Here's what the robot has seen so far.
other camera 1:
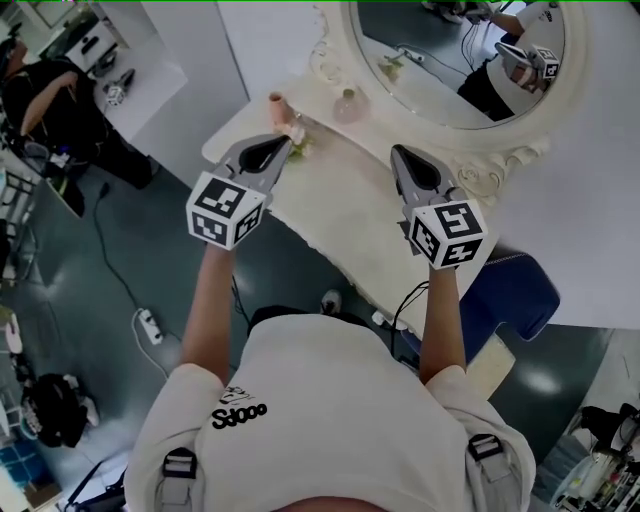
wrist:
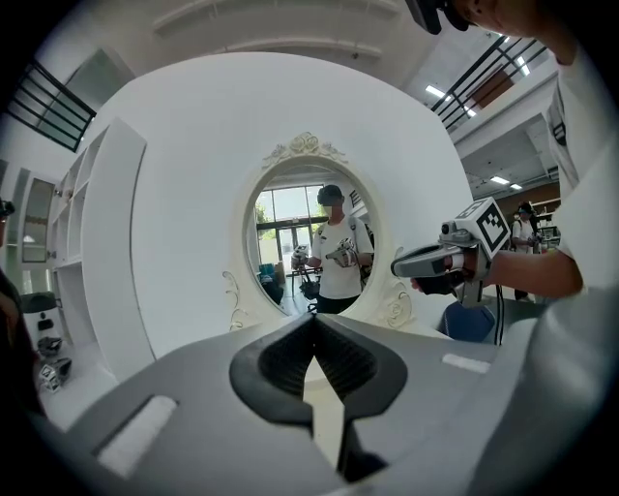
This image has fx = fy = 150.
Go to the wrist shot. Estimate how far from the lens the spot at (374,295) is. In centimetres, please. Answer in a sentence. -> The camera sees the spot at (374,295) at a depth of 47.0 cm.
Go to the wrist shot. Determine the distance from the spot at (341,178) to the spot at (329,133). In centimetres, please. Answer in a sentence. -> The 3D distance between the spot at (341,178) and the spot at (329,133) comes to 19.0 cm.
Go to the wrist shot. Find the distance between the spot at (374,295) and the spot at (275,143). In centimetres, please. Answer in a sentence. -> A string stretched from the spot at (374,295) to the spot at (275,143) would measure 63.8 cm.
